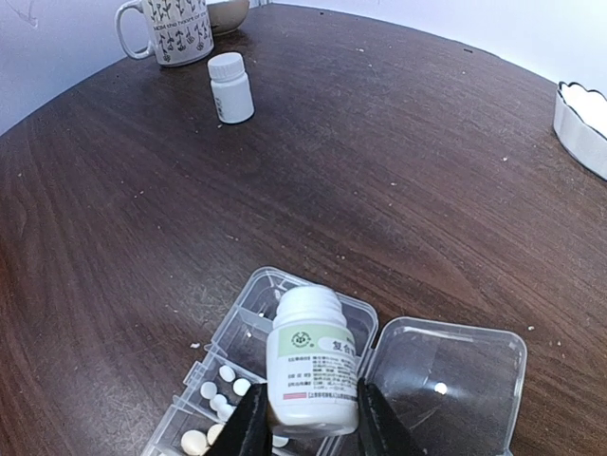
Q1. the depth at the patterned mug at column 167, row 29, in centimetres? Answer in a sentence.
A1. The camera sees the patterned mug at column 167, row 29 at a depth of 33.4 cm.

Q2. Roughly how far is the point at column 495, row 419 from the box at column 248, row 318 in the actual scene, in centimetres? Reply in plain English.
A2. Straight-line distance, the point at column 495, row 419 to the box at column 248, row 318: 13.0 cm.

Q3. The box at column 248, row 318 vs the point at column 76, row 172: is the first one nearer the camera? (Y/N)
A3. Y

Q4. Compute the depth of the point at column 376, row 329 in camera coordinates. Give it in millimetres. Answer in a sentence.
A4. The distance from the camera to the point at column 376, row 329 is 140 mm.

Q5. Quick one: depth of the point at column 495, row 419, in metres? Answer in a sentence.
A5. In camera coordinates, the point at column 495, row 419 has a depth of 0.117 m.

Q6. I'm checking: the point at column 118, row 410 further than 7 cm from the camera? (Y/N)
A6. Y

